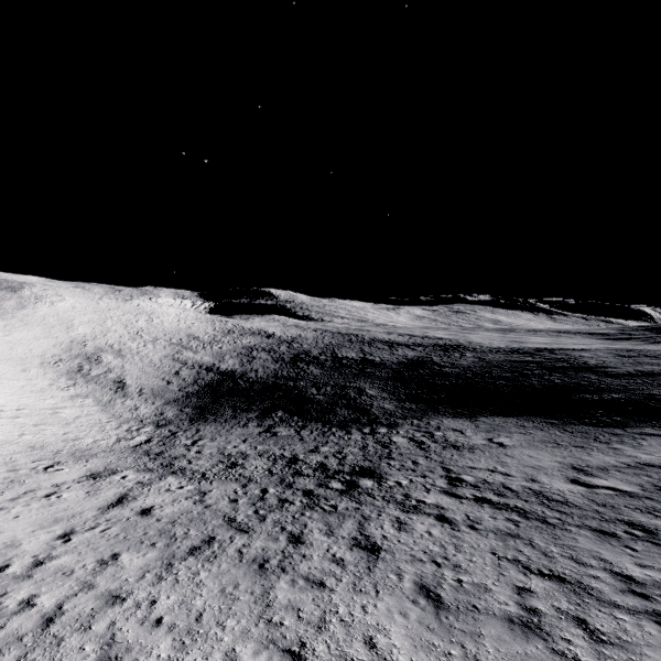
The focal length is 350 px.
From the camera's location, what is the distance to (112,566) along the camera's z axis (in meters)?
8.70

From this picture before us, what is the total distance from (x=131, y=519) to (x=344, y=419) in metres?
22.7

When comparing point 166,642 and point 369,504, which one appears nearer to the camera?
point 166,642

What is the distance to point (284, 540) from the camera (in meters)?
10.2

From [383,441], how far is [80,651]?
21.0 meters

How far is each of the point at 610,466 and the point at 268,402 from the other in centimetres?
3309

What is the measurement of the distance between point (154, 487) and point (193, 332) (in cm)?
6585

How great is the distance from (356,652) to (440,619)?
5.81 ft

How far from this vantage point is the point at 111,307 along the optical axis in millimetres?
75757

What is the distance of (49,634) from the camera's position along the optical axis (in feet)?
20.1

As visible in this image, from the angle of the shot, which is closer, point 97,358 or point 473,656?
point 473,656

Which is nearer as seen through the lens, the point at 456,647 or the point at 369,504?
the point at 456,647

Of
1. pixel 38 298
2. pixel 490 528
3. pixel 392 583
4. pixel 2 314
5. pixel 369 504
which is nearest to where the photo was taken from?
pixel 392 583

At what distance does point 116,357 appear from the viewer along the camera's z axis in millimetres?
55718

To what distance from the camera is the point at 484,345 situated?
241 feet

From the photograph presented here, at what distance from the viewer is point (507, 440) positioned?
72.3 feet

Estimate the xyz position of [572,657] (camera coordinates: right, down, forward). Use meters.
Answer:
(3.72, 5.04, 5.32)

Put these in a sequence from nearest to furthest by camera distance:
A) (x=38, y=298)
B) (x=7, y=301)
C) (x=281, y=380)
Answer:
(x=281, y=380), (x=7, y=301), (x=38, y=298)

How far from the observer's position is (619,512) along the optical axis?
10.8 metres

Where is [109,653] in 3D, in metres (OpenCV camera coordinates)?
(-3.57, 5.24, 5.64)

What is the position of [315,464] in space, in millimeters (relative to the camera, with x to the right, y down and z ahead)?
(-861, 7840, 20371)

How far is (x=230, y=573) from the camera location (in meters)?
8.30

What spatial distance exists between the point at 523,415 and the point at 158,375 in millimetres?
48231
